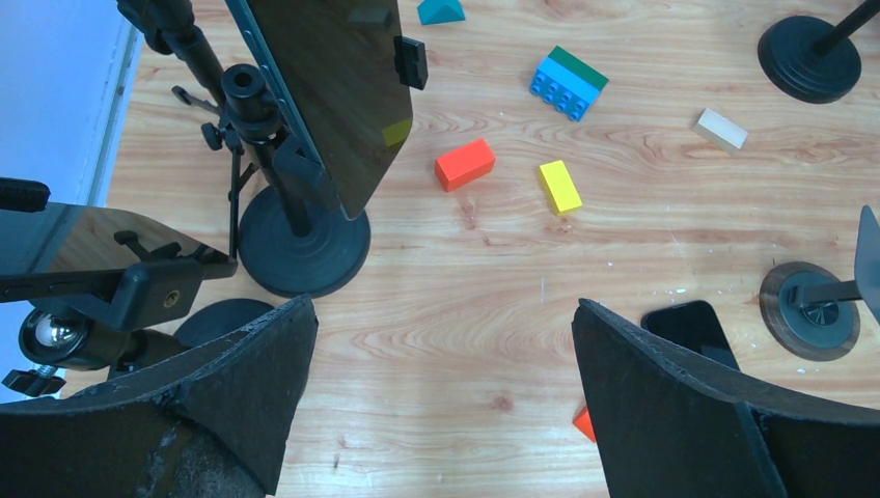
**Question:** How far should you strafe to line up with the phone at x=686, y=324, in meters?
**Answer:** Right by 0.213 meters.

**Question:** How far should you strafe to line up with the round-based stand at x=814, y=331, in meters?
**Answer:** Right by 0.333 meters.

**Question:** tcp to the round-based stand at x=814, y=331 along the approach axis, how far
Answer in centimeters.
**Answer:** Approximately 11.8 centimeters.

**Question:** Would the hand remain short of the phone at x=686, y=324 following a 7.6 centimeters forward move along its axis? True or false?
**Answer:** True.

